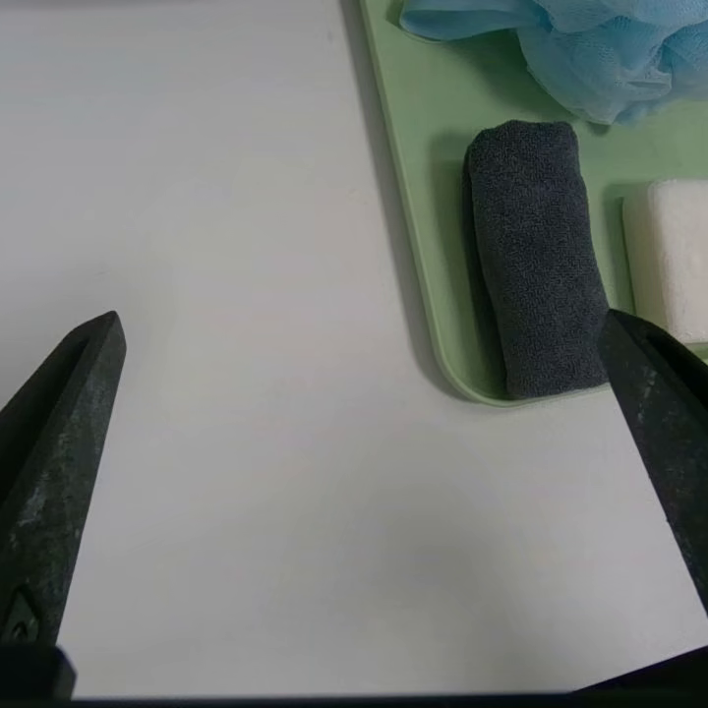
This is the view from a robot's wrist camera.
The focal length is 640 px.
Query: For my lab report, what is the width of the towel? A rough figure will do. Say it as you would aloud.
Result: Forty-nine millimetres.
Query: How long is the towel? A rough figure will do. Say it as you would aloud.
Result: One hundred twenty-six millimetres.
